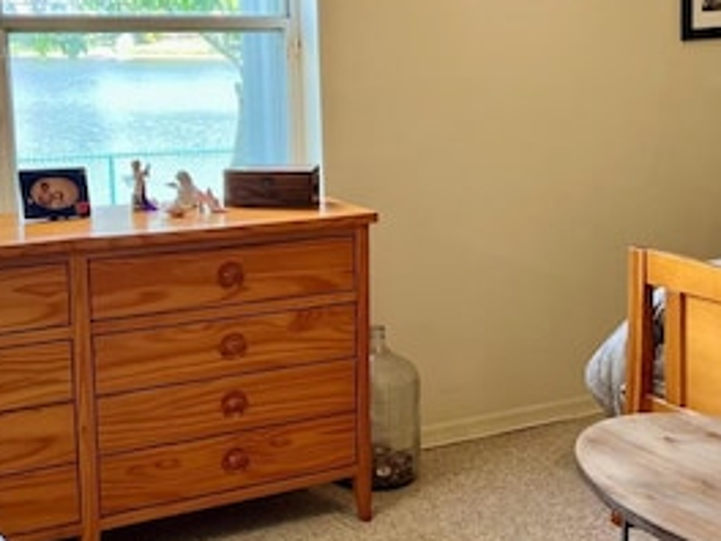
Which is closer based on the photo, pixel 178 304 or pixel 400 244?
pixel 178 304

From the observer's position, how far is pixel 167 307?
2.96 metres

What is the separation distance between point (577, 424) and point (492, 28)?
134 centimetres

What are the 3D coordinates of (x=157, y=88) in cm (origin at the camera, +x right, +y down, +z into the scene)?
(-56, -51, 350)

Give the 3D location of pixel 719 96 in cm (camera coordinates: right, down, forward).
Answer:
(126, -61, 420)

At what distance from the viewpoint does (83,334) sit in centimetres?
287

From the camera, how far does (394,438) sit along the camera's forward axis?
3.50m

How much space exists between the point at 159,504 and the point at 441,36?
1604 millimetres

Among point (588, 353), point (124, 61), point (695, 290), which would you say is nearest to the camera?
point (695, 290)

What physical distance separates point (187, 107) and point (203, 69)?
119mm

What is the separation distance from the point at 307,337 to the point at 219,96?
851 millimetres

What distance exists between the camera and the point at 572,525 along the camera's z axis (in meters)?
3.18

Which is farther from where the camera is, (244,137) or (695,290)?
(244,137)

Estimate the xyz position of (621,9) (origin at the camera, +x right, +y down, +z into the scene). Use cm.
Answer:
(86, -86, 396)

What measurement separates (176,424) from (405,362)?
792 mm

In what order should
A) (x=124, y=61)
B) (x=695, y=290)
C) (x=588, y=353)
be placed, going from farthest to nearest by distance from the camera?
(x=588, y=353), (x=124, y=61), (x=695, y=290)

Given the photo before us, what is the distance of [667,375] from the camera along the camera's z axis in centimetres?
300

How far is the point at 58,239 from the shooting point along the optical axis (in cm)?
281

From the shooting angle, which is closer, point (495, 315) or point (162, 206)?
point (162, 206)

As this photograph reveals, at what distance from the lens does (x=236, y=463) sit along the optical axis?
3103mm

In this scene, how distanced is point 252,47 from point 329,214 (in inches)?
29.4

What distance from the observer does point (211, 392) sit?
120 inches

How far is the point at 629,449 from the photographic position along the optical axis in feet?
7.98
